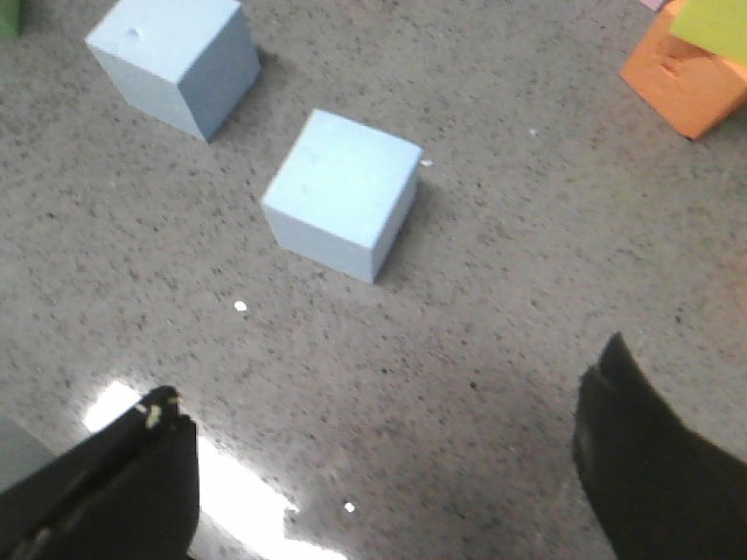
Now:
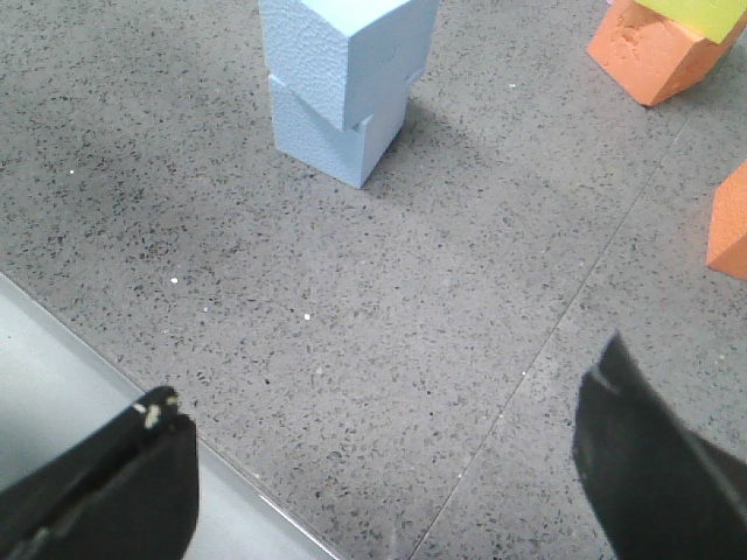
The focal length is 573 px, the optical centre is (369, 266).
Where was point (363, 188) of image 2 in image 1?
[377, 282]
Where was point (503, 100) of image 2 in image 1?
[525, 152]
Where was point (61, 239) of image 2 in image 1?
[73, 380]
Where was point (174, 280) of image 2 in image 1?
hidden
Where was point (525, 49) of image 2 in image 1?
[547, 80]
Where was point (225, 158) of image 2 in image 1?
[227, 264]
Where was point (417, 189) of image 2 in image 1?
[435, 276]
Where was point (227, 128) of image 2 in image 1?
[225, 229]
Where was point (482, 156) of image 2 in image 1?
[505, 227]
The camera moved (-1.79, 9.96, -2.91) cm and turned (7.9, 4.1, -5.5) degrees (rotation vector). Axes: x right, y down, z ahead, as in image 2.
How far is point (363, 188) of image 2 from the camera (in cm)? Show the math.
In image 1: (377, 282)
Lens distortion: small
Corrected for the turn = (377, 282) rotated by (-7.9, -4.1, 5.5) degrees = (330, 361)
Disparity in y = 361 - 188 = 173 px
Pixels from centre = 361 - 266 = 95 px
Depth = (focal length * move down - pixels from centre * move ahead) / disparity = (573 * 9.96 - 95 * (-2.91)) / 173 = (5707.08 - (-276.45)) / 173 = 5983.53 / 173 = 34.6 cm
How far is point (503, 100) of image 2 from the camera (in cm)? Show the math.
In image 1: (525, 152)
Lens distortion: small
Corrected for the turn = (525, 152) rotated by (-7.9, -4.1, 5.5) degrees = (486, 247)
Disparity in y = 247 - 100 = 147 px
Pixels from centre = 247 - 266 = -19 px
Depth = (focal length * move down - pixels from centre * move ahead) / disparity = (573 * 9.96 - (-19) * (-2.91)) / 147 = (5707.08 - 55.29) / 147 = 5651.79 / 147 = 38.4 cm
